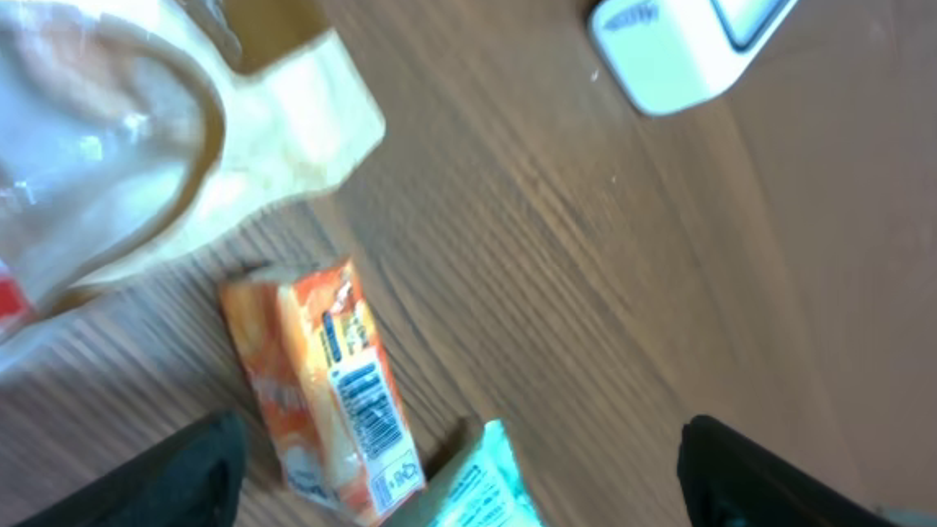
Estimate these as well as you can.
Input: how far is the teal packet in front of gripper along the direction its pointing
(in centimeters) Roughly is fine.
Output: about 7cm
Input: How should I move — left/right, up/down — so the gripper aims at the teal packet (centimeters)? Roughly is fine.
Output: right by 0cm / down by 11cm
